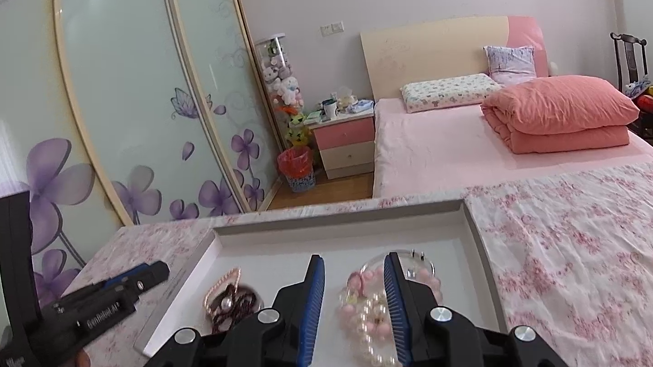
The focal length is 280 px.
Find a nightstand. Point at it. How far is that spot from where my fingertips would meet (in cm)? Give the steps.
Where the fingertips would meet: at (357, 269), depth ≈ 12.9 cm
Nightstand: at (346, 139), depth ≈ 195.1 cm
Forward = object depth - fingertip depth = 195.1 - 12.9 = 182.2 cm
Right of the fingertips ≈ -6.1 cm
Down from the fingertips ≈ -40.3 cm
Distance = √(forward² + right² + down²) = √(182.2² + (-6.1)² + (-40.3)²) = 186.7 cm
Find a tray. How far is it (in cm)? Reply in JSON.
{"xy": [273, 252], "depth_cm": 32.5}
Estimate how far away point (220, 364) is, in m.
0.062
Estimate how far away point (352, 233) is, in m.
0.313
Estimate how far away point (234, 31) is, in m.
1.741
